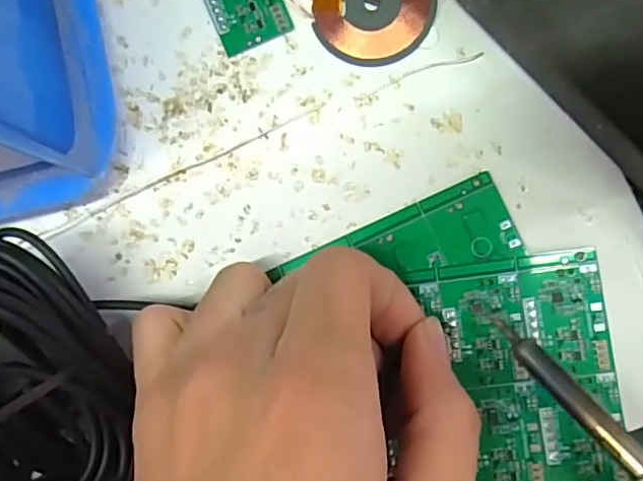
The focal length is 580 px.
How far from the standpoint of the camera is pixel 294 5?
0.197 metres

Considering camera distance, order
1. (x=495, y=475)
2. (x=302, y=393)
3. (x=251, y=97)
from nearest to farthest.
(x=302, y=393)
(x=495, y=475)
(x=251, y=97)

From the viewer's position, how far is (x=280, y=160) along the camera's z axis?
0.644ft

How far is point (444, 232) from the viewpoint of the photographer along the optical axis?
18.5 cm

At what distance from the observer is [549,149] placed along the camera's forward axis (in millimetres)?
185

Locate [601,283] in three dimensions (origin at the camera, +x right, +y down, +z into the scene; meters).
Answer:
(0.088, 0.014, 0.177)

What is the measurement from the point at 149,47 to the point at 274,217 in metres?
0.075

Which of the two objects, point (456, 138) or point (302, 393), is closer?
point (302, 393)

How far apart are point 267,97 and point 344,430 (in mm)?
121

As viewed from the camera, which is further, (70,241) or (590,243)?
(70,241)

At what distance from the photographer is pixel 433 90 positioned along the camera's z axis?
0.628 feet

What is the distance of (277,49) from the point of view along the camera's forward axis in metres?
0.199

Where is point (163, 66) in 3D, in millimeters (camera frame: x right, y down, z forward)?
(-55, -60, 203)

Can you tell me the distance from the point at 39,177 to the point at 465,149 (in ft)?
0.454

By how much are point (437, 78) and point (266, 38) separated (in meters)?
0.060

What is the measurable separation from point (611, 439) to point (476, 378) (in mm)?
43

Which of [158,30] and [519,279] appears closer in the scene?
[519,279]

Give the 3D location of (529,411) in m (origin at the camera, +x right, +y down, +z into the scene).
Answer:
(0.065, 0.053, 0.176)

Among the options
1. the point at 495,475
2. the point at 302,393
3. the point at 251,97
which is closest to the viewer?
the point at 302,393

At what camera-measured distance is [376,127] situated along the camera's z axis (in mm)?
193

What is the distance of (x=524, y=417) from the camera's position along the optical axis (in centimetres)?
17.6

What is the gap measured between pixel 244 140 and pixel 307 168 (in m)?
0.024

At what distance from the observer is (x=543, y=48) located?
18.9 centimetres
